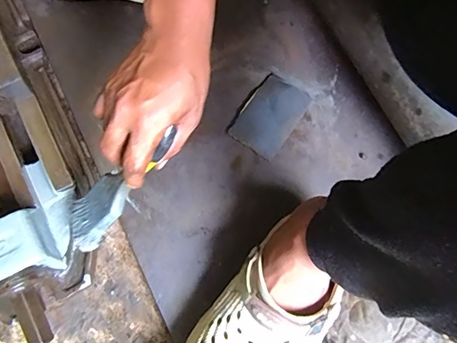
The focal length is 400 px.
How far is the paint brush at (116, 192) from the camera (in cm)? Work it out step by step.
Opposite edges: (173, 125), (79, 251)
True span parallel to the image plane ≈ 15.4 cm
Apparent span = √((173 − 79)² + (251 − 125)²) = 157 px
Distance from the camera = focal length × true span ÷ apparent span = 400 × 15.4 ÷ 157 = 39.2 cm
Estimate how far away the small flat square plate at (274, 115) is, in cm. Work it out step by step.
Opposite edges: (291, 84), (246, 147)
True span parallel to the image plane ≈ 11.0 cm
Apparent span = √((291 − 246)² + (147 − 84)²) = 77 px
Distance from the camera = focal length × true span ÷ apparent span = 400 × 11.0 ÷ 77 = 57.1 cm
